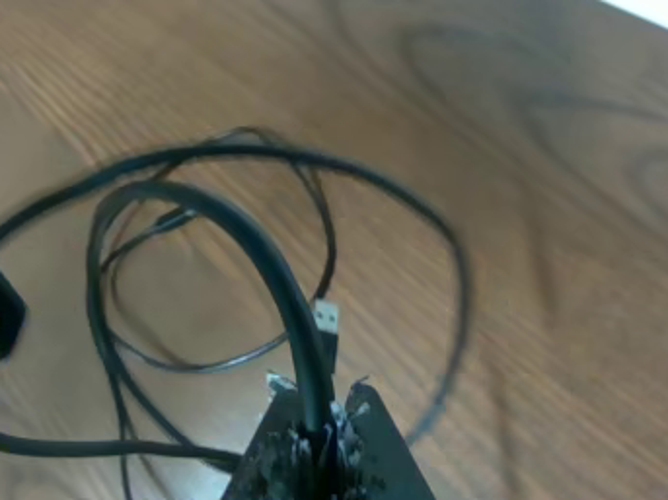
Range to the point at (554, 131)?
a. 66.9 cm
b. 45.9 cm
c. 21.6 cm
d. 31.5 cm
b
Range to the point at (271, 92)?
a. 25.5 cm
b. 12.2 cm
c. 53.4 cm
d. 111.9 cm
c
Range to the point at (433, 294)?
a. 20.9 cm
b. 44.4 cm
b
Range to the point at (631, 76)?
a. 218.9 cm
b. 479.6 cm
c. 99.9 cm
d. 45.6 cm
d
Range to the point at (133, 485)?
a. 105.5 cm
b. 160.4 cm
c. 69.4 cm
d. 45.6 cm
d
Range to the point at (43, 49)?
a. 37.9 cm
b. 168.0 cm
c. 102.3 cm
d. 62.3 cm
d
